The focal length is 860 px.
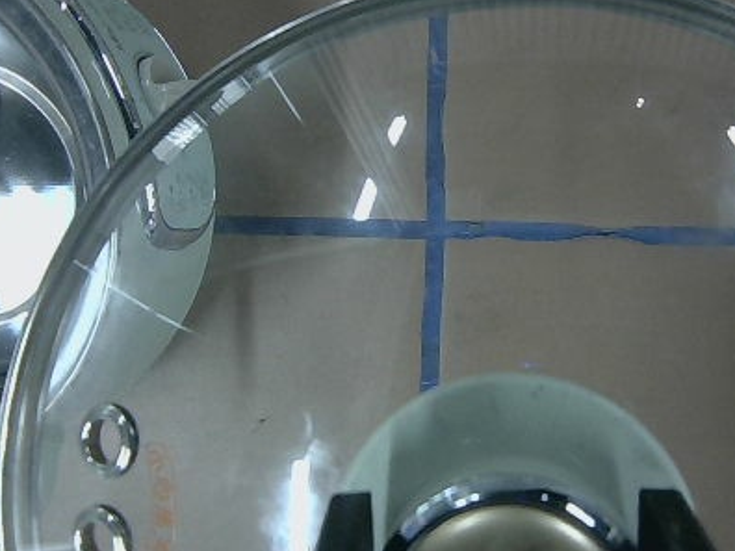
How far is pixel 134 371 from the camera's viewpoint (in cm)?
44.0

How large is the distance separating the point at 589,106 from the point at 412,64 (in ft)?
0.309

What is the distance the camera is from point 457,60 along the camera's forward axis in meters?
0.441

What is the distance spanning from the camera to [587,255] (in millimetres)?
448

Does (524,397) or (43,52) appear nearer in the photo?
(524,397)

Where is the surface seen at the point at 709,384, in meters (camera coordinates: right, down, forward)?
(0.182, 0.058, 0.449)

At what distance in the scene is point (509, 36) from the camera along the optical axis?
43.5 centimetres

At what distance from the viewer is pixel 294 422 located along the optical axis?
1.586 ft

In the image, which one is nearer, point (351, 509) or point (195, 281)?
point (351, 509)

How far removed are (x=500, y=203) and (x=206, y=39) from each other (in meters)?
0.176

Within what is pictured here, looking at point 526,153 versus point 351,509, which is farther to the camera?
point 526,153

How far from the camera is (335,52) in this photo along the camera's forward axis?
445 millimetres

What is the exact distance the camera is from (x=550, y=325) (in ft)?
1.496

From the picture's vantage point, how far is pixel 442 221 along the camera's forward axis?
1.494ft

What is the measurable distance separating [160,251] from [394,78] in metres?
0.154

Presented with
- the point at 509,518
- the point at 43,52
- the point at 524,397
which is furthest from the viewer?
the point at 43,52

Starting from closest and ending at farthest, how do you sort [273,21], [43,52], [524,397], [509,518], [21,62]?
[509,518] → [524,397] → [43,52] → [21,62] → [273,21]

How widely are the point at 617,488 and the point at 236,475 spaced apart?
1.192 feet

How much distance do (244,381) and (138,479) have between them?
8.3 centimetres

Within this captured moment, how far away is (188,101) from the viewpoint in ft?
0.656

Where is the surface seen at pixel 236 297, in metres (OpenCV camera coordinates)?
(-0.070, 0.012, 0.476)

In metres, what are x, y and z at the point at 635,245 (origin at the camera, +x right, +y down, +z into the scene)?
(0.141, -0.015, 0.444)
